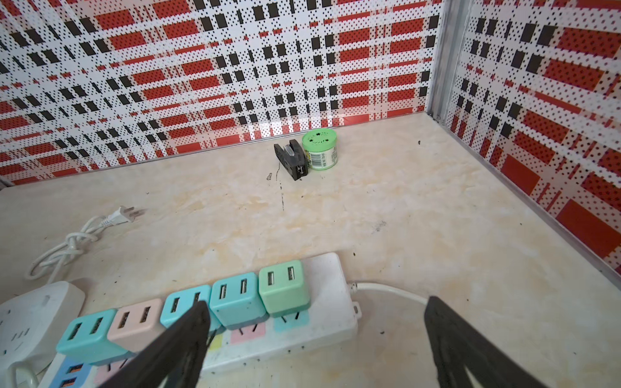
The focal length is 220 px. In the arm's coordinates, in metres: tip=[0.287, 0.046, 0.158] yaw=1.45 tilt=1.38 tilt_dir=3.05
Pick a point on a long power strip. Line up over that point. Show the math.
Long power strip: pixel (329, 285)
Going straight down, the gripper lands: below the image
Offset right in the image ≈ 0.001 m
Offset up in the image ≈ 0.077 m
Image right, in the arm's axes = (cos(yaw), sin(yaw)) = (cos(1.45), sin(1.45)) = (0.121, 0.993)
Image up, in the arm's axes = (-sin(yaw), cos(yaw)) = (-0.993, 0.121)
Move = offset right × image right + offset up × image up = 0.001 × (0.121, 0.993) + 0.077 × (-0.993, 0.121) = (-0.076, 0.010) m
New position = tip + move = (0.287, 0.046) + (-0.076, 0.010) = (0.211, 0.056) m
Length of the move = √((-0.076)² + 0.010²) = 0.077 m
Lined up before the move (within 0.02 m)? 0.077 ≥ 0.02, so no
